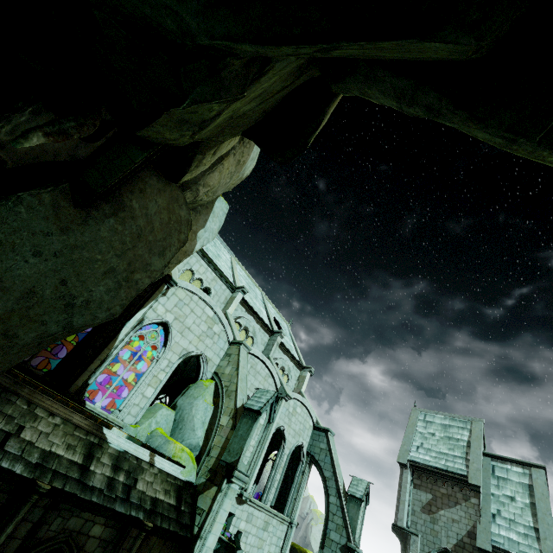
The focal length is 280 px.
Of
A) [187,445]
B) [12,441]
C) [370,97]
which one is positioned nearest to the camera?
[370,97]

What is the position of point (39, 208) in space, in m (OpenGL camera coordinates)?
(-4.09, 1.17, -4.77)

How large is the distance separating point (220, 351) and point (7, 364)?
11.2m

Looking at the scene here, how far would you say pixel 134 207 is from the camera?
6.30 metres

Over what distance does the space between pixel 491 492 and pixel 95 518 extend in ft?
81.9

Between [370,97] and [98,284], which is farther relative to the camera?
[98,284]

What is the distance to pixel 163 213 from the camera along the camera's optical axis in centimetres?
736

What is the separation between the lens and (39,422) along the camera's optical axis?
780cm

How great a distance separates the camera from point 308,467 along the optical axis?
20984 mm

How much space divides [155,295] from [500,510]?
26004 mm

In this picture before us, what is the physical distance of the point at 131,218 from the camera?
6312 millimetres

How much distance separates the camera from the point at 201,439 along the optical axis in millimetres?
12914

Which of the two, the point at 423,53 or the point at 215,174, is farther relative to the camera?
the point at 215,174

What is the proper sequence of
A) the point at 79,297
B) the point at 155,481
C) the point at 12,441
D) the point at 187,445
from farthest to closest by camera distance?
1. the point at 187,445
2. the point at 155,481
3. the point at 12,441
4. the point at 79,297

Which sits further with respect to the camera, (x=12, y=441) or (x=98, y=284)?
(x=12, y=441)

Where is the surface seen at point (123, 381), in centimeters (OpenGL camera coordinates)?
(-1492, -1027, -2705)

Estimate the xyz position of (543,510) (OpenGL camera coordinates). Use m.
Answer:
(17.05, -14.90, -17.62)

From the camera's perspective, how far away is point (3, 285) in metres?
4.86

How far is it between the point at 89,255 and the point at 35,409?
5499mm

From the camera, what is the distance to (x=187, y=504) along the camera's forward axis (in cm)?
1053

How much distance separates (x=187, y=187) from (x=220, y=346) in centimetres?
1047

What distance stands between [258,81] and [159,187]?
470cm

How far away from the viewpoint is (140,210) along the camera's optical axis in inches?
255
